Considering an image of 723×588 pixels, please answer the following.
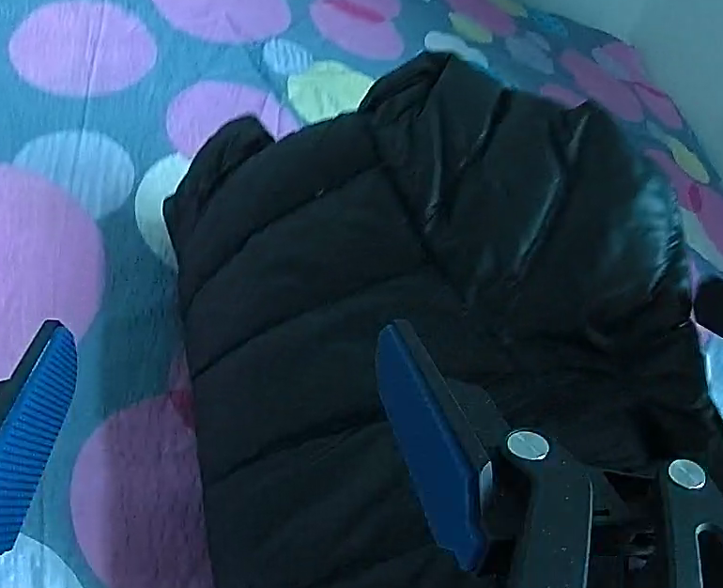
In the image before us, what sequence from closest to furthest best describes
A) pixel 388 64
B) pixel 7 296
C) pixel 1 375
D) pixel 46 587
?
pixel 46 587 < pixel 1 375 < pixel 7 296 < pixel 388 64

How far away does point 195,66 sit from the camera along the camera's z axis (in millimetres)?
461

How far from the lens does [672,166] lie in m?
0.723

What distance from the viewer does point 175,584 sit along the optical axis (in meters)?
0.228

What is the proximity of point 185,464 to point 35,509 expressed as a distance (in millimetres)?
78

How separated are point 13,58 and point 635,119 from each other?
2.619 ft

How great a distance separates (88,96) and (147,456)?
288 mm

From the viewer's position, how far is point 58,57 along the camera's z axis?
40.2 cm

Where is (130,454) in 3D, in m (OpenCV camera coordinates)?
(-0.108, 0.082, 0.261)

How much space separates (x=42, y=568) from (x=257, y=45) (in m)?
0.476

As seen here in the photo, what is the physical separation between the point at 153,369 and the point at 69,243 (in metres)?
0.099

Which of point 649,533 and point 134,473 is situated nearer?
point 649,533

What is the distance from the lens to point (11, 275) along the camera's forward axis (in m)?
0.288

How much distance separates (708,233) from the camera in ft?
2.124

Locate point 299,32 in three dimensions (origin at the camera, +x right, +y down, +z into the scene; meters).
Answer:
(-0.057, -0.268, 0.551)

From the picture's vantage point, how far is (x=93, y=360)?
0.285 metres

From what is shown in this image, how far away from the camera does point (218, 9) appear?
524 millimetres

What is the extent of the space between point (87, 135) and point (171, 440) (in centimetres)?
23.5

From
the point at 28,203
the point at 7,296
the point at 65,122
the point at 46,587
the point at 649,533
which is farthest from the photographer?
the point at 65,122

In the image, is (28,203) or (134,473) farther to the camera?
(28,203)

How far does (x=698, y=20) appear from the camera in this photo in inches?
33.02

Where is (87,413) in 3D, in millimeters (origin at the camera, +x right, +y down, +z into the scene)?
(-133, 65, 265)

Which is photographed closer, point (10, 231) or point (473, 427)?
point (473, 427)
